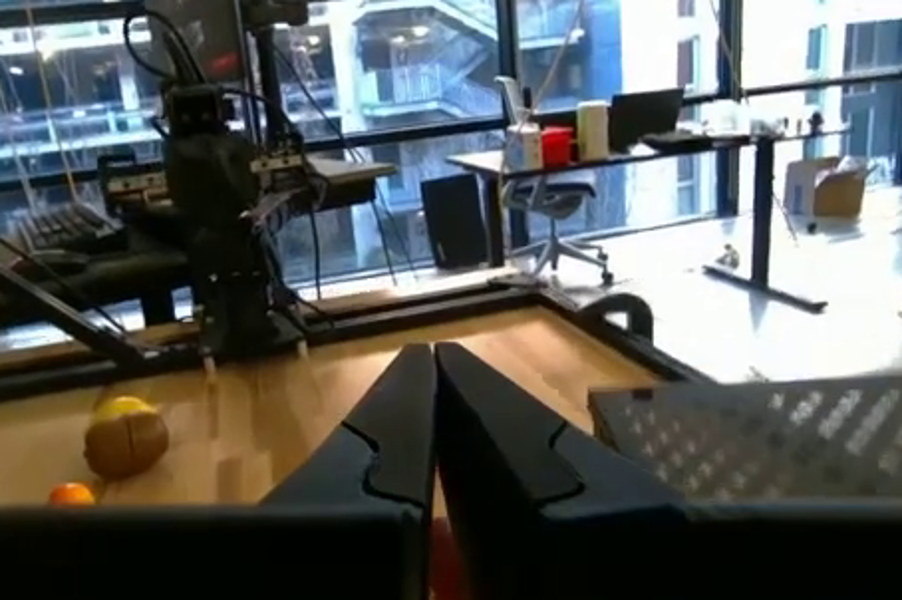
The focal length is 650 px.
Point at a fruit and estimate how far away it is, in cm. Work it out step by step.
Position in the image: (126, 436)
Edge pixels: (86, 439), (167, 439)
Span in the image = 167 - 86 = 81 px
Physical span ≈ 6.4 cm
Depth = focal length · physical span / span in the image = 650 · 6.4 / 81 = 51.4 cm
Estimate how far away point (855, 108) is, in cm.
440.1
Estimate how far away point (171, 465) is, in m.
0.54
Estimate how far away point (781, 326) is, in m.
2.73
